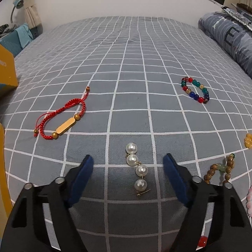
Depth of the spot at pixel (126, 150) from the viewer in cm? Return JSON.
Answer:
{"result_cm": 12.1}
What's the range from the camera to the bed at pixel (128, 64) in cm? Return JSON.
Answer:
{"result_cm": 24.3}
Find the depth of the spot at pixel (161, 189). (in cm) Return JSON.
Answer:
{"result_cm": 9.9}
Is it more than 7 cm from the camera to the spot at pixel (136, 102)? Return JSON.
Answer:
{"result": true}
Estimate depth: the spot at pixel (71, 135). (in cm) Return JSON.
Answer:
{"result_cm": 13.3}
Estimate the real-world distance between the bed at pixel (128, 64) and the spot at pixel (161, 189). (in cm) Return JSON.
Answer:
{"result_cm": 24.7}
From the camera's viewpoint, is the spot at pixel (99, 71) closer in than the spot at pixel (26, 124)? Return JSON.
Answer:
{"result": false}
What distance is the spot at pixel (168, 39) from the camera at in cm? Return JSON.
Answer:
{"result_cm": 42.8}
